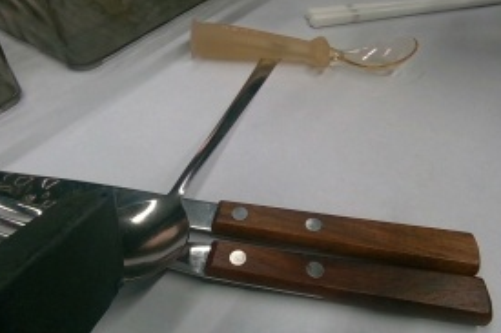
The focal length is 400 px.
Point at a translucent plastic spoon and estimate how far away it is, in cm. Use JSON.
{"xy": [221, 42], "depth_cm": 22.2}
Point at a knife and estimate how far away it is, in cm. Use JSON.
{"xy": [396, 242], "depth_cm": 14.2}
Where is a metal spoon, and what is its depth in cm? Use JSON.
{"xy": [155, 219], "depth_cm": 13.0}
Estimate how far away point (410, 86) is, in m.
0.229
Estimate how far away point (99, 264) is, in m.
0.076
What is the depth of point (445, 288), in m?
0.134
